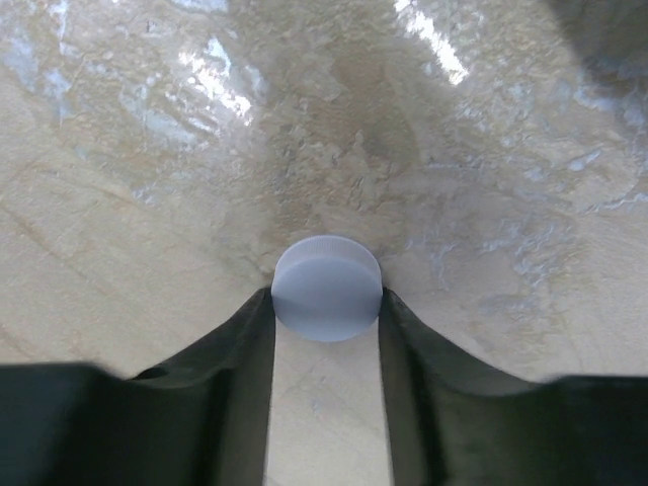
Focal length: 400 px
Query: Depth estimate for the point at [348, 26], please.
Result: 4.0 in
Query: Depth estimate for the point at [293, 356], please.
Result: 6.7 in
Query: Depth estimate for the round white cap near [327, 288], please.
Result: 5.2 in
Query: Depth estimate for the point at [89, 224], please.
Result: 5.3 in
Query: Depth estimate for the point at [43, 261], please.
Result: 5.7 in
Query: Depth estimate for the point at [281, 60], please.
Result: 4.2 in
